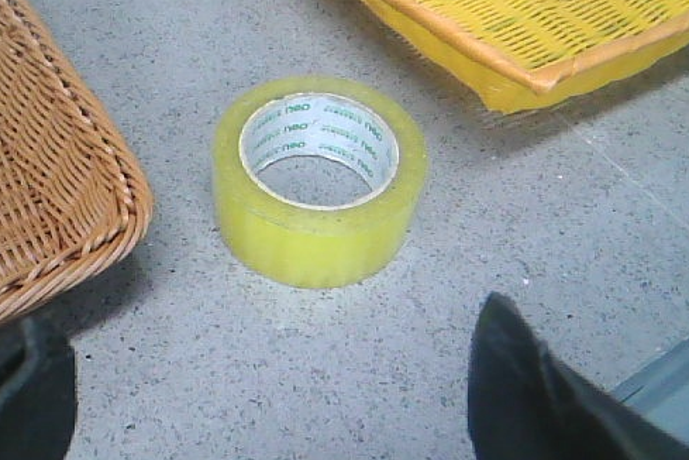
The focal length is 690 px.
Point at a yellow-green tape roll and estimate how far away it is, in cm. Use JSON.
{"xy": [299, 244], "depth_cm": 32.8}
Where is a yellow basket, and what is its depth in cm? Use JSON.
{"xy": [531, 37], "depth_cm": 46.9}
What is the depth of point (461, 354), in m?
0.34
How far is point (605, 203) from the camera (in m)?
0.40
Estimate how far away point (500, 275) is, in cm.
36.8
